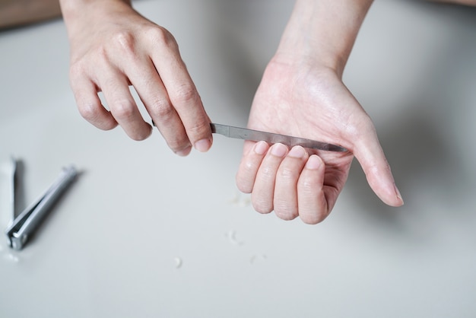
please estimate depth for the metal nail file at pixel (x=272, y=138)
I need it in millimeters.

approx. 454 mm

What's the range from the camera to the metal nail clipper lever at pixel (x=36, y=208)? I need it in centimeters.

approx. 51 cm

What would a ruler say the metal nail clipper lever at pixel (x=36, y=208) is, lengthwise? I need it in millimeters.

approx. 68 mm

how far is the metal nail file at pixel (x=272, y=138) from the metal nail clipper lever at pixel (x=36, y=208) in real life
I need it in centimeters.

approx. 17 cm

